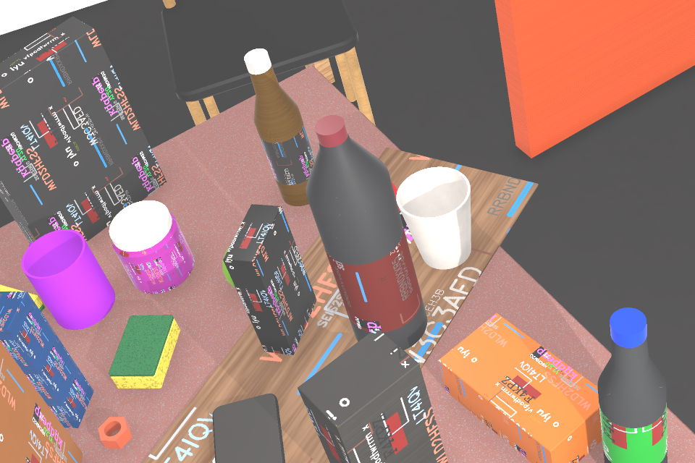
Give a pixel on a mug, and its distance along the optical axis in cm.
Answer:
[73, 286], 129.9 cm

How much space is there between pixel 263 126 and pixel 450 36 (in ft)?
6.09

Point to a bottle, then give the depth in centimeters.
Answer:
(280, 130), 132.4 centimeters

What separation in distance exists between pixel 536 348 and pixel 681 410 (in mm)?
1086

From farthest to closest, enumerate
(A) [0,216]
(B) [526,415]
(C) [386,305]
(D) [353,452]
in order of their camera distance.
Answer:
1. (A) [0,216]
2. (C) [386,305]
3. (B) [526,415]
4. (D) [353,452]

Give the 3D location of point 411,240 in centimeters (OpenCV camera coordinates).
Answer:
(8.1, 1.1, 132.2)

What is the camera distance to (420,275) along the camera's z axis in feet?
4.19

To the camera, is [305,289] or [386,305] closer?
[386,305]

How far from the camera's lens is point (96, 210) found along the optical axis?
4.765ft

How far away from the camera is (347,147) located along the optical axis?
3.368 feet

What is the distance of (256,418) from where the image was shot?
1.17 metres

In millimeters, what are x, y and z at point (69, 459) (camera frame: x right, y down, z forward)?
(-309, 254, 1164)

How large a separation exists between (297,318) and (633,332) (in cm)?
47.1

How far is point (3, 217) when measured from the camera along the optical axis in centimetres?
295.6

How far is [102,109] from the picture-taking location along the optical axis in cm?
138.8

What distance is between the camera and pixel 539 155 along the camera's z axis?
264.3cm

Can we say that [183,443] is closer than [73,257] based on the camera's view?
Yes

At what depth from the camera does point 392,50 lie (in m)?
3.10

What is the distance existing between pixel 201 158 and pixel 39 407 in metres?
0.53
